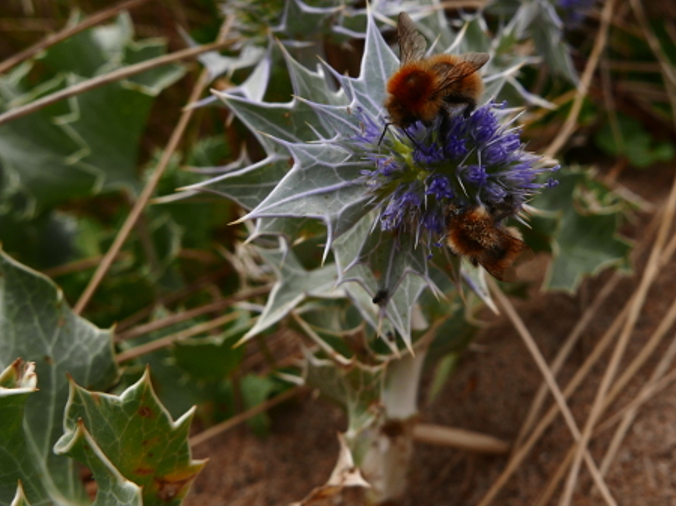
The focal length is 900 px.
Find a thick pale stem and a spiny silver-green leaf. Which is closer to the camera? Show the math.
Thick pale stem: at (391, 440), depth ≈ 14.4 cm
Spiny silver-green leaf: at (138, 446), depth ≈ 11.5 cm
Comparison: 11.5 < 14.4
Answer: spiny silver-green leaf
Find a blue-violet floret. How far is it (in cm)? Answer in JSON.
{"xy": [446, 170], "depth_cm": 11.6}
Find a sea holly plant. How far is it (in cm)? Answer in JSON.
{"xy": [374, 234], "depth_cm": 11.7}
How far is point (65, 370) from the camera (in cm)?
13.6
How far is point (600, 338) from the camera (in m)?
0.18
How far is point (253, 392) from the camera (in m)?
0.18
